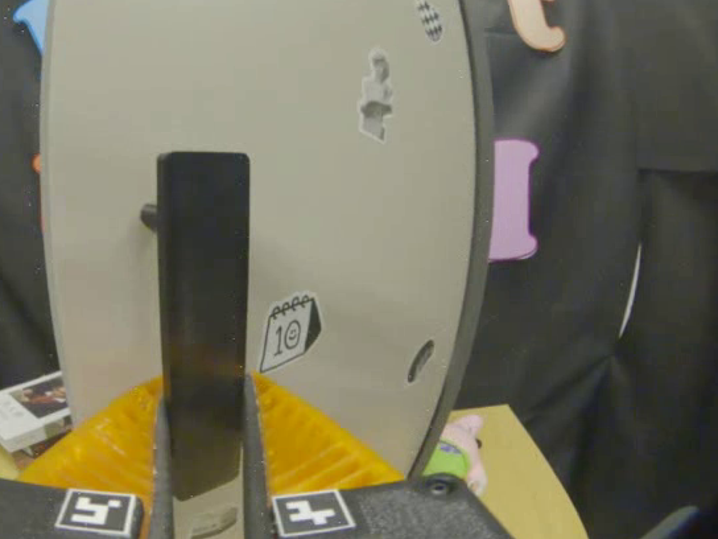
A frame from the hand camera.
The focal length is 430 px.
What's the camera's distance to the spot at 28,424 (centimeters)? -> 49.3 centimeters.
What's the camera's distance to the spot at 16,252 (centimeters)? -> 81.2 centimeters.
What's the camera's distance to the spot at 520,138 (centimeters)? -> 93.7 centimeters.
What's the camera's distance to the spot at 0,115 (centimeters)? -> 71.9 centimeters.
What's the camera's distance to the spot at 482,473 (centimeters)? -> 62.8 centimeters.
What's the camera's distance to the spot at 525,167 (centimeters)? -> 94.5 centimeters.
